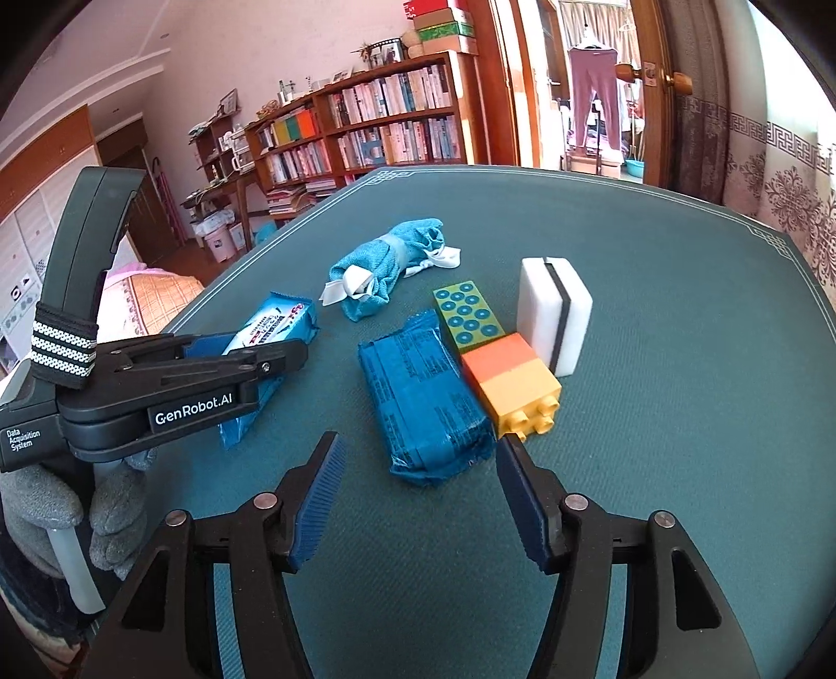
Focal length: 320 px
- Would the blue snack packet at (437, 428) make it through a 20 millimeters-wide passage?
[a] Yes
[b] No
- [b] No
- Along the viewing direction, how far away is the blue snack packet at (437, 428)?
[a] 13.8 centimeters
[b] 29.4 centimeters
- [a] 13.8 centimeters
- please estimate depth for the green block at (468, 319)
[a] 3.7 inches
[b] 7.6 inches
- [b] 7.6 inches
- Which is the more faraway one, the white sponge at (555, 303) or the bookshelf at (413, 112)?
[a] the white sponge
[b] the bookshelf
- [b] the bookshelf
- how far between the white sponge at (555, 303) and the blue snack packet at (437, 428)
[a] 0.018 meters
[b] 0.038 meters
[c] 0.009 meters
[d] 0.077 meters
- [d] 0.077 meters
